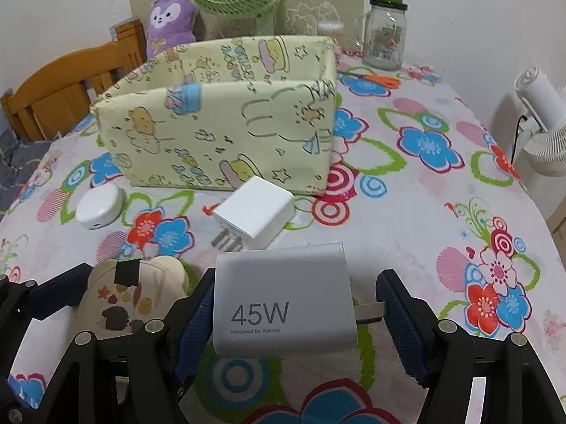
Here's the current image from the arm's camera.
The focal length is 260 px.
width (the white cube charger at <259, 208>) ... 0.047 m
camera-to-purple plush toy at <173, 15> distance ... 0.411 m
